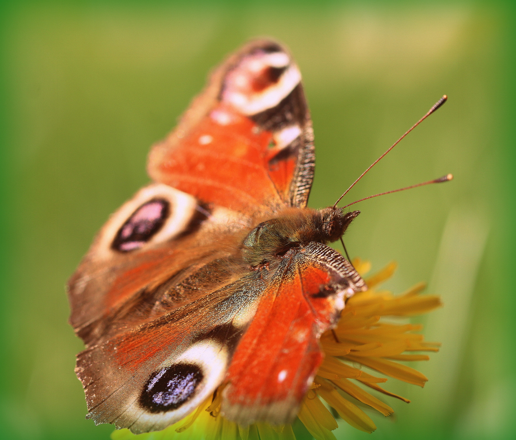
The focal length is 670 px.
Seen from the camera, the dandelion flower lies at a depth of 3.0 inches.
